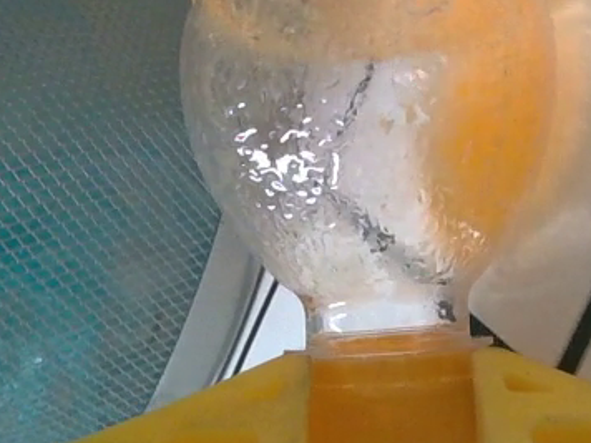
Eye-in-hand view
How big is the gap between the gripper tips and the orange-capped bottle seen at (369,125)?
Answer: 1.6 in
